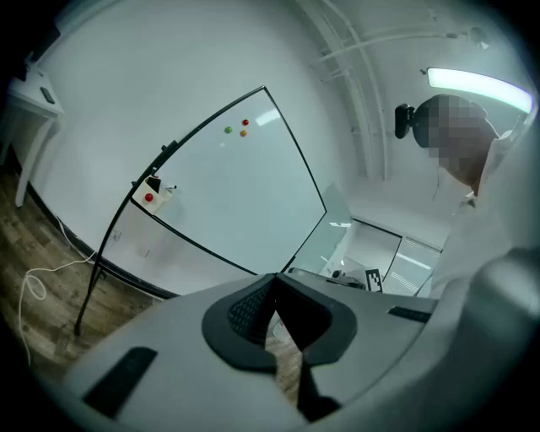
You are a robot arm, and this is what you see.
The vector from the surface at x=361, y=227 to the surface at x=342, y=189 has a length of 32.8in.
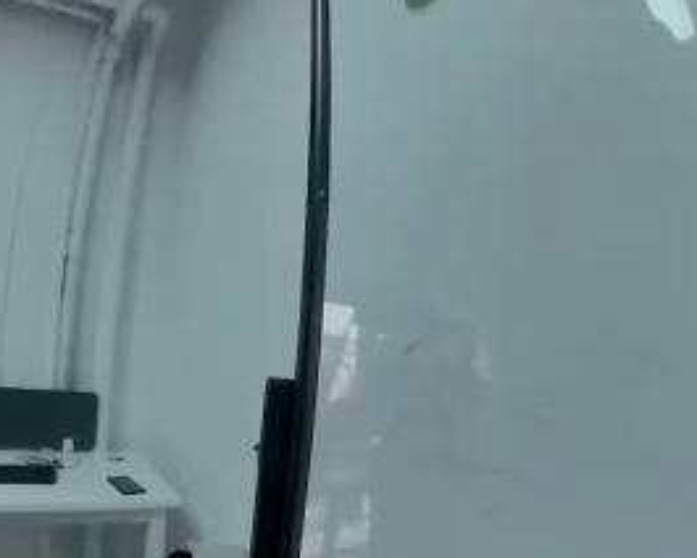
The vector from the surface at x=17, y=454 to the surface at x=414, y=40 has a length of 62.4in.
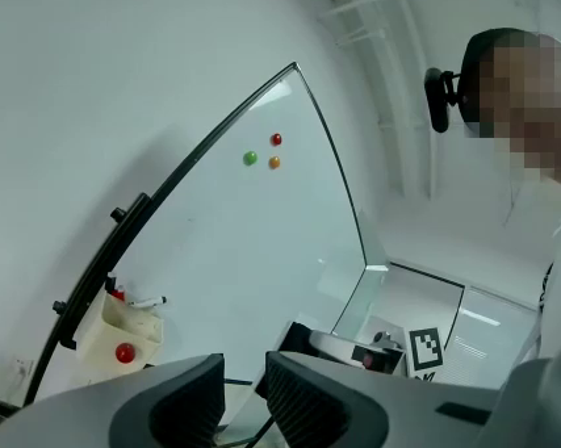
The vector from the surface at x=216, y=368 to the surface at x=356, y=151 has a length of 76.4in.
